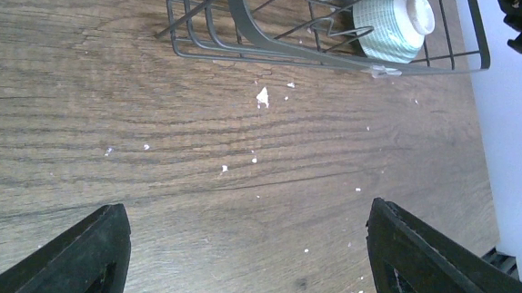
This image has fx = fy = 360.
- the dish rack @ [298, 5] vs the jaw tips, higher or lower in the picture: higher
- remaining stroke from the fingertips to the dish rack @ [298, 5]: 321 mm
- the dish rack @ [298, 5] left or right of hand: right
